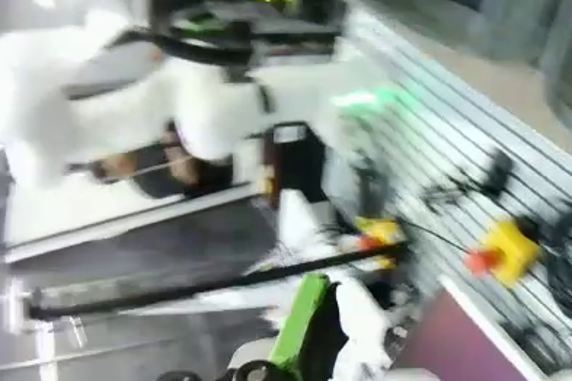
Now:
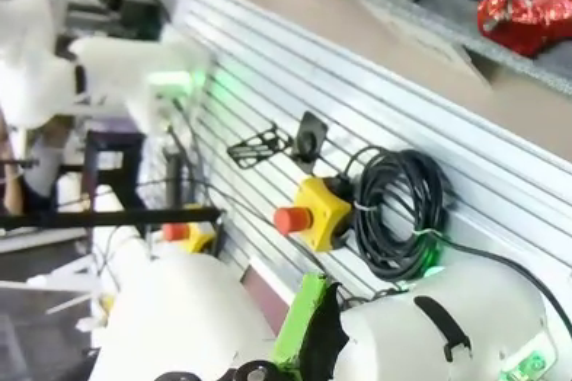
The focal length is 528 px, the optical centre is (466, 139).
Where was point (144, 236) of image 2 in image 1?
[335, 240]
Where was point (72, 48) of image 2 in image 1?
[253, 75]
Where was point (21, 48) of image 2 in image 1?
[196, 85]
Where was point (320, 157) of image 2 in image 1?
[508, 191]
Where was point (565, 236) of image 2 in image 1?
out of view
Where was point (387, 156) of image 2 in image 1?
out of view
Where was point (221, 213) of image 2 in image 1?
[412, 226]
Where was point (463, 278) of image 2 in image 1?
out of view
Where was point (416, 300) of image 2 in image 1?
out of view
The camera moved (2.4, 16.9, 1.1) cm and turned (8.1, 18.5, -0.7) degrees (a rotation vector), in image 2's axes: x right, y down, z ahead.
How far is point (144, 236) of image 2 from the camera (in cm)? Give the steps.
Same point in image 1: (335, 240)
Lens distortion: too large to triangulate
Depth ≈ 92.5 cm
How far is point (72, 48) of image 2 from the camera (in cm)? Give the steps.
Same point in image 1: (253, 75)
Lens distortion: too large to triangulate
Depth ≈ 79.9 cm
